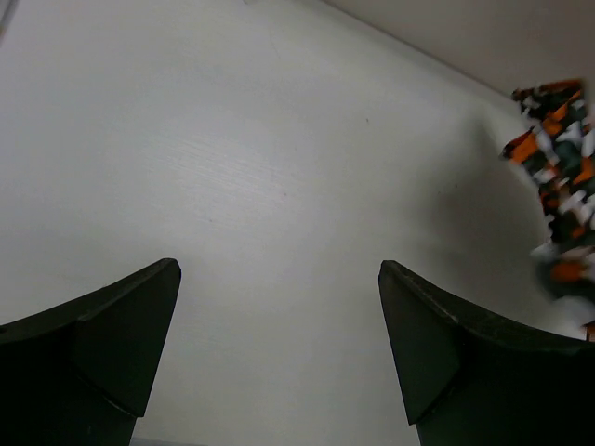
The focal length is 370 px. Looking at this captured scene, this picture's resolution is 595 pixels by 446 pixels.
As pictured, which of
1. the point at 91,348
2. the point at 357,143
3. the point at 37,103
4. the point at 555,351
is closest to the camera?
the point at 555,351

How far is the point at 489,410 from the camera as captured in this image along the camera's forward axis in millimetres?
68

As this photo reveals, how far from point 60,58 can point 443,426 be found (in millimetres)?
556

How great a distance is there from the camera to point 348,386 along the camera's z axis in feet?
1.798

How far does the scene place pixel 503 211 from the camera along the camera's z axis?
0.684 meters

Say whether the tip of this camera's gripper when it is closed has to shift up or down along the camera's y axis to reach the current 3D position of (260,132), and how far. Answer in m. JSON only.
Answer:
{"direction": "up", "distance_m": 0.151}

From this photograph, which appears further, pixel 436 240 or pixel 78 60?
pixel 436 240

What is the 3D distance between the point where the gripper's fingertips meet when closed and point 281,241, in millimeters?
383

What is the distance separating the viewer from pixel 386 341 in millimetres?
576

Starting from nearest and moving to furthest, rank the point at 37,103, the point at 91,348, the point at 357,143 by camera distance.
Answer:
the point at 91,348, the point at 37,103, the point at 357,143

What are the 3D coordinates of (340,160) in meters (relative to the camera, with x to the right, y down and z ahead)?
(0.077, -0.101, 0.576)

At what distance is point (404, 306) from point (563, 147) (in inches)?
18.04

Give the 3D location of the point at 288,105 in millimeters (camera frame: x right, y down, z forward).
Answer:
(-5, -180, 554)

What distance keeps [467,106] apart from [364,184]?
275mm

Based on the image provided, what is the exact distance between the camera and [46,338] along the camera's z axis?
0.234 ft

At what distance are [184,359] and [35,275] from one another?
0.205 m

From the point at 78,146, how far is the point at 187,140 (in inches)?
5.25

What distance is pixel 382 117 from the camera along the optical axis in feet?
1.997

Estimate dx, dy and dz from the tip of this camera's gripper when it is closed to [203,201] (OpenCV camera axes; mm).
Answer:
(-116, -48, 351)

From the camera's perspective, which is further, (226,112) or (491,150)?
(491,150)

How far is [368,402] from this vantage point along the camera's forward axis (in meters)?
0.557

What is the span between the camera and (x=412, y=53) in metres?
0.641

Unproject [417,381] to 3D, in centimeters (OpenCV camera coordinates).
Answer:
(3.7, 4.6, 10.6)

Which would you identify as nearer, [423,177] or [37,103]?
[37,103]

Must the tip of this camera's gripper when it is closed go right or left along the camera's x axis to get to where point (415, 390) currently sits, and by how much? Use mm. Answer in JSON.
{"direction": "right", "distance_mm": 42}

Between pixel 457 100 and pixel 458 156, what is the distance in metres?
0.105

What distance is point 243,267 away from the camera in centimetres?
51.1
